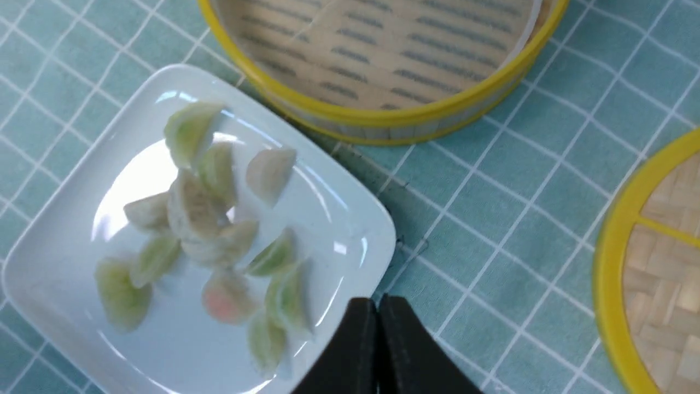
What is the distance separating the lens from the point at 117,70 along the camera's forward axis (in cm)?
40.7

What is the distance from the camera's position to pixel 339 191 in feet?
1.211

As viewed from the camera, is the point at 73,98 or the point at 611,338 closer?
the point at 611,338

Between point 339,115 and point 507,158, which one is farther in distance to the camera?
point 507,158

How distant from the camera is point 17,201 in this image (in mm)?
403

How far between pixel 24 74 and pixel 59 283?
0.177 m

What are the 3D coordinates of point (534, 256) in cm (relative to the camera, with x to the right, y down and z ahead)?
(12.7, 3.7, 36.4)

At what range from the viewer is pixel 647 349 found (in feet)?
1.101

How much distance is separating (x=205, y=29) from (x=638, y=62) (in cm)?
33.7

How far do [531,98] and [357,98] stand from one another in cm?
13.2

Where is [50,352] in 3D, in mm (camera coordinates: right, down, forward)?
(-242, 114, 388)

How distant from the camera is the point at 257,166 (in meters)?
0.372

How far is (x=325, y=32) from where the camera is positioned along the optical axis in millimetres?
370

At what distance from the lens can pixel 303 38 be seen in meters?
0.371

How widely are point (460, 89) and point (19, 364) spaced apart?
1.311 feet

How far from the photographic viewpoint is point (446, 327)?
0.364 m

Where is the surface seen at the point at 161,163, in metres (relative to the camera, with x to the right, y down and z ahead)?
(-0.155, -0.033, 0.388)

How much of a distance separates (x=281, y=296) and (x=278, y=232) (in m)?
0.049

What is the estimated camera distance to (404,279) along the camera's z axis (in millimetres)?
371

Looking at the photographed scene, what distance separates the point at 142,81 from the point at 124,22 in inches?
2.12

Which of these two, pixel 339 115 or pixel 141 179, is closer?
pixel 339 115
